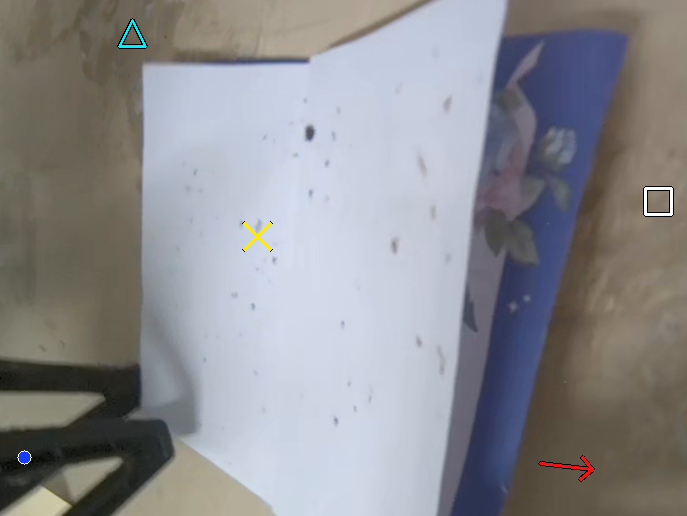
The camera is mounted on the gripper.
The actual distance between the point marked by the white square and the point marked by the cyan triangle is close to 9.0 in.
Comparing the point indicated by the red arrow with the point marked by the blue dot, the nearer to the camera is the point indicated by the red arrow.
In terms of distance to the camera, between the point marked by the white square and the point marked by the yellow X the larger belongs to the point marked by the yellow X.
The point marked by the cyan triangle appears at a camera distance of 9.9 in.
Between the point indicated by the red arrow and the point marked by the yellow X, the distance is 4.8 in.
